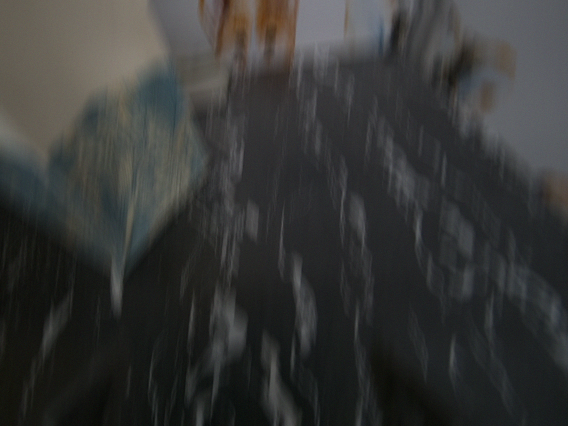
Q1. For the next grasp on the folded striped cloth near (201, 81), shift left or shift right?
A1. left

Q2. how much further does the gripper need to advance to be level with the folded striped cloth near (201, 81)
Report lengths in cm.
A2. 30.9 cm

